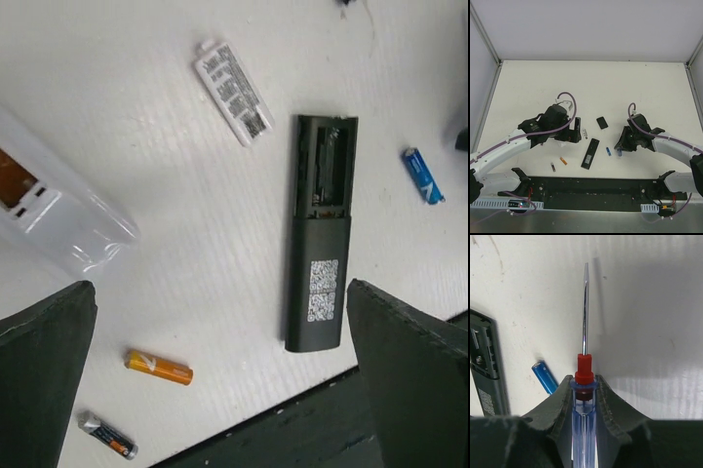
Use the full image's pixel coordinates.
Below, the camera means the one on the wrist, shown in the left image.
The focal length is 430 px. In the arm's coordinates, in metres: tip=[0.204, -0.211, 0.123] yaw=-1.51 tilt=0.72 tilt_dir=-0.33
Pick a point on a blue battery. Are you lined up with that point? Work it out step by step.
Blue battery: pixel (422, 175)
Going straight down, the gripper lands at: (169, 233)
Gap right in the image ≈ 0.167 m
Gap up in the image ≈ 0.031 m
Image right, in the arm's axes = (cos(yaw), sin(yaw)) = (cos(-1.51), sin(-1.51)) = (0.061, -0.998)
Image up, in the arm's axes = (-sin(yaw), cos(yaw)) = (0.998, 0.061)
Move = gap right · image right + gap up · image up = 0.167 · (0.061, -0.998) + 0.031 · (0.998, 0.061) = (0.041, -0.165) m
Goal = tip + move = (0.204, -0.211) + (0.041, -0.165) = (0.245, -0.376) m
Distance to move = √(0.041² + (-0.165)²) = 0.170 m
Lined up (within 0.02 m)? 0.170 ≥ 0.02, so no
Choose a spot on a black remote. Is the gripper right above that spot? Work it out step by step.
Black remote: pixel (322, 233)
Going straight down, the gripper lands at: (169, 233)
Gap right in the image ≈ 0.092 m
Gap up in the image ≈ -0.004 m
Image right, in the arm's axes = (cos(yaw), sin(yaw)) = (cos(-1.51), sin(-1.51)) = (0.061, -0.998)
Image up, in the arm's axes = (-sin(yaw), cos(yaw)) = (0.998, 0.061)
Move = gap right · image right + gap up · image up = 0.092 · (0.061, -0.998) + (-0.004) · (0.998, 0.061) = (0.002, -0.092) m
Goal = tip + move = (0.204, -0.211) + (0.002, -0.092) = (0.206, -0.303) m
Distance to move = √(0.002² + (-0.092)²) = 0.092 m
Lined up (within 0.02 m)? 0.092 ≥ 0.02, so no
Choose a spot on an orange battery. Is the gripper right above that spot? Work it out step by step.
Orange battery: pixel (158, 367)
Going straight down, the gripper lands at: (169, 233)
Gap right in the image ≈ -0.010 m
Gap up in the image ≈ -0.082 m
Image right, in the arm's axes = (cos(yaw), sin(yaw)) = (cos(-1.51), sin(-1.51)) = (0.061, -0.998)
Image up, in the arm's axes = (-sin(yaw), cos(yaw)) = (0.998, 0.061)
Move = gap right · image right + gap up · image up = -0.010 · (0.061, -0.998) + (-0.082) · (0.998, 0.061) = (-0.082, 0.005) m
Goal = tip + move = (0.204, -0.211) + (-0.082, 0.005) = (0.122, -0.206) m
Distance to move = √((-0.082)² + 0.005²) = 0.082 m
Lined up (within 0.02 m)? 0.082 ≥ 0.02, so no
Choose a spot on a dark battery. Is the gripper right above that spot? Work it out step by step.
Dark battery: pixel (108, 436)
Going straight down, the gripper lands at: (169, 233)
Gap right in the image ≈ -0.043 m
Gap up in the image ≈ -0.123 m
Image right, in the arm's axes = (cos(yaw), sin(yaw)) = (cos(-1.51), sin(-1.51)) = (0.061, -0.998)
Image up, in the arm's axes = (-sin(yaw), cos(yaw)) = (0.998, 0.061)
Move = gap right · image right + gap up · image up = -0.043 · (0.061, -0.998) + (-0.123) · (0.998, 0.061) = (-0.125, 0.035) m
Goal = tip + move = (0.204, -0.211) + (-0.125, 0.035) = (0.079, -0.176) m
Distance to move = √((-0.125)² + 0.035²) = 0.130 m
Lined up (within 0.02 m)? 0.130 ≥ 0.02, so no
